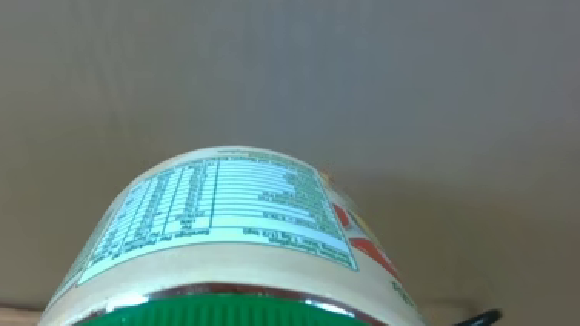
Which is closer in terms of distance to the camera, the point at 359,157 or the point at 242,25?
the point at 242,25

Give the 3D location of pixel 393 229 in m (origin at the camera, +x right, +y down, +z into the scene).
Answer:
(0.044, 0.030, 0.224)

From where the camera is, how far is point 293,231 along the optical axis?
0.271 ft

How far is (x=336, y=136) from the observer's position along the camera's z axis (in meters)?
0.19

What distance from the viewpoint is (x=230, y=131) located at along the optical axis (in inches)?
7.73

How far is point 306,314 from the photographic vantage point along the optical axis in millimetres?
65

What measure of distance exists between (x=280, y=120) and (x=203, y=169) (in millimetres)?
89

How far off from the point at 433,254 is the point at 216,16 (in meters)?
0.14

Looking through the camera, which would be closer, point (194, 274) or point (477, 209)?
point (194, 274)

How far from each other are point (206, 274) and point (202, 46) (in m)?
0.12

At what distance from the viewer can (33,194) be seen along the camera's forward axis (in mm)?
239

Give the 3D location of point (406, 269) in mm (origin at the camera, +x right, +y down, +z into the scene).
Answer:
(55, 51, 243)

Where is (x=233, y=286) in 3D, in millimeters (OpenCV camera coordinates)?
(-8, 17, 67)

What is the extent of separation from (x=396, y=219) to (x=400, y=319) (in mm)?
146

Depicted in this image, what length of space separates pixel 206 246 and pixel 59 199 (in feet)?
0.64

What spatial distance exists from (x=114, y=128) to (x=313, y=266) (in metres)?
0.15

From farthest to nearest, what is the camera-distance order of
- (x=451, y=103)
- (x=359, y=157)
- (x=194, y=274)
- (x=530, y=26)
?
(x=359, y=157) → (x=451, y=103) → (x=530, y=26) → (x=194, y=274)

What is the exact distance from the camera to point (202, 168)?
0.344 ft

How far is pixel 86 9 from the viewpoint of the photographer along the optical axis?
166 millimetres

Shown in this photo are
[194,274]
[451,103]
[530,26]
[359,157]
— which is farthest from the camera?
[359,157]

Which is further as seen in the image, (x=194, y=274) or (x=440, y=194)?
(x=440, y=194)

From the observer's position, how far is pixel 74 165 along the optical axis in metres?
0.22

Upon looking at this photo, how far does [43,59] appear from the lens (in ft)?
0.59
